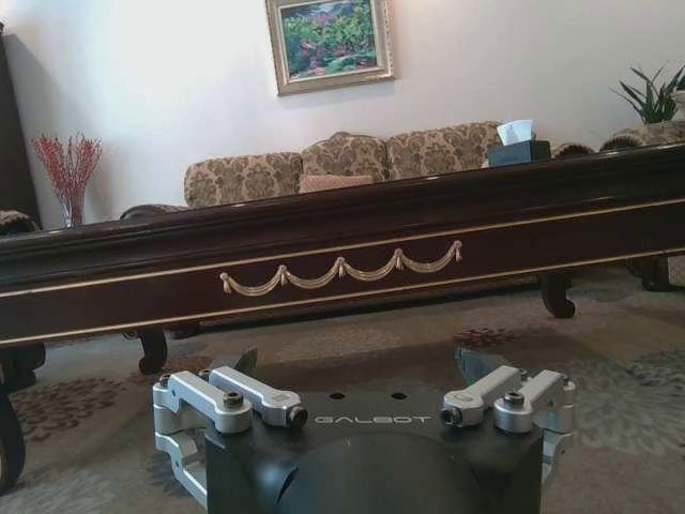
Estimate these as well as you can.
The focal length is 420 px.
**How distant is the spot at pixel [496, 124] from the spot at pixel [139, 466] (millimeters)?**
2497 mm.

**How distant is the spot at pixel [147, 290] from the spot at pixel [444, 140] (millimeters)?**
2167 mm.

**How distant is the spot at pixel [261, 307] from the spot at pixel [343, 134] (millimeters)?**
2132 mm.

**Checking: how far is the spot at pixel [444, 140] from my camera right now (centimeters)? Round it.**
254 cm.

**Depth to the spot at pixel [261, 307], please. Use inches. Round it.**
31 in.

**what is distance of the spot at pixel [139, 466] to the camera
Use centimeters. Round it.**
88 cm.

